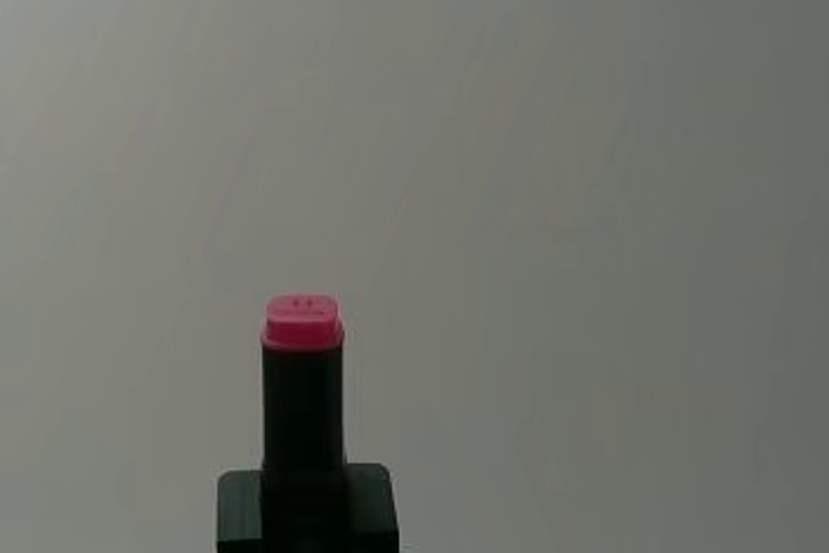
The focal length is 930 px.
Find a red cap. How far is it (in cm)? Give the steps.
Location: (301, 322)
Endpoints: (265, 323), (341, 323)
Apparent size = 341 - 265 = 76 px
Actual size ≈ 1.3 cm
Distance from the camera = focal length * actual size / apparent size = 930 * 1.3 / 76 = 15.9 cm
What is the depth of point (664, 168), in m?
0.333
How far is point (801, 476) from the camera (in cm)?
32.5
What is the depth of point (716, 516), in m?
0.343
